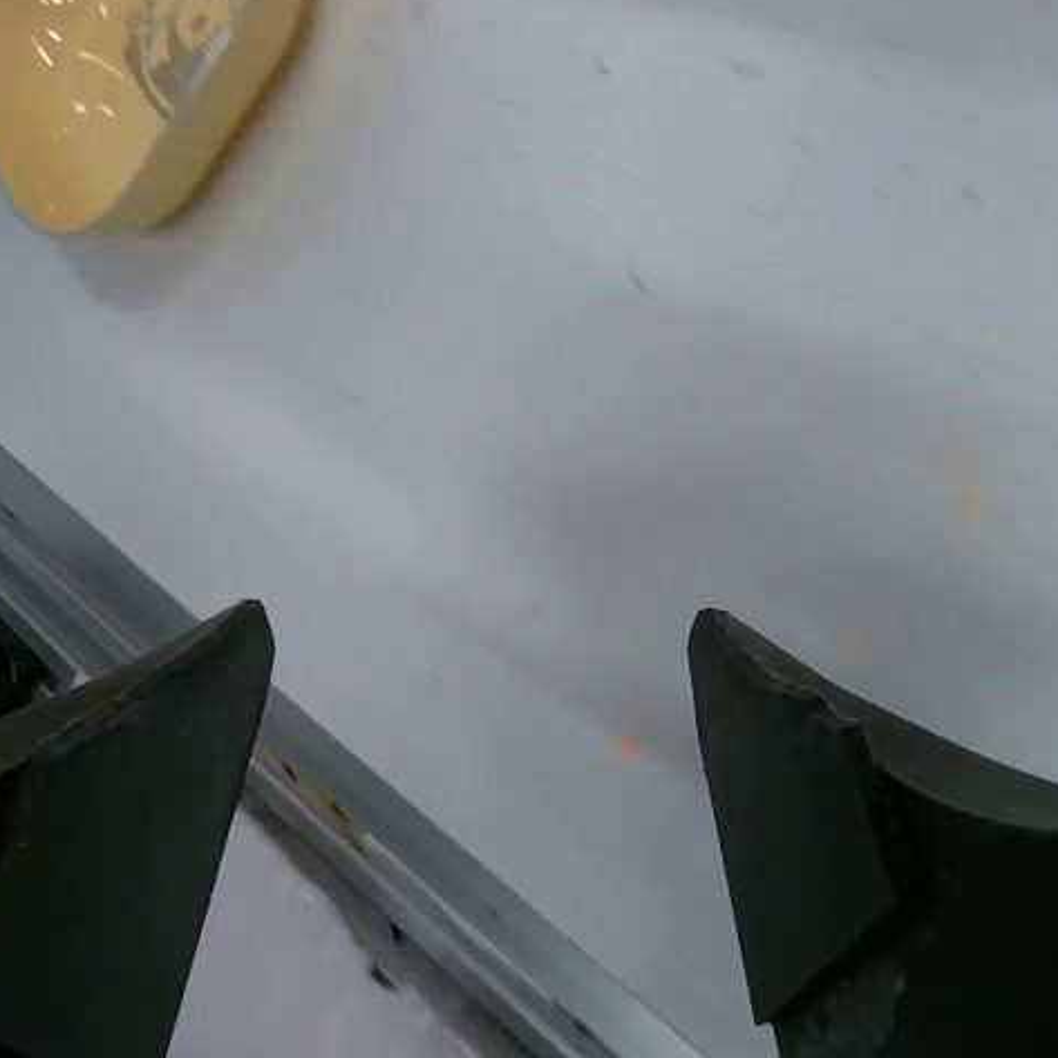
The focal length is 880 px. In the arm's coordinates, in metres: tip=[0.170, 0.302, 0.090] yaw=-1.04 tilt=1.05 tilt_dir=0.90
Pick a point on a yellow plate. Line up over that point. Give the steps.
Yellow plate: pixel (104, 95)
Where the gripper would land: (649, 620)
Offset right in the picture ≈ -0.208 m
Offset up in the picture ≈ 0.185 m
Picture right, in the arm's axes = (cos(yaw), sin(yaw)) = (cos(-1.04), sin(-1.04)) = (0.506, -0.862)
Picture up, in the arm's axes = (-sin(yaw), cos(yaw)) = (0.862, 0.506)
Move = offset right · picture right + offset up · picture up = -0.208 · (0.506, -0.862) + 0.185 · (0.862, 0.506) = (0.054, 0.273) m
Target = tip + move = (0.170, 0.302) + (0.054, 0.273) = (0.224, 0.575) m
Length of the move = √(0.054² + 0.273²) = 0.278 m
Lined up to begin with (within 0.02 m)? 0.278 ≥ 0.02, so no
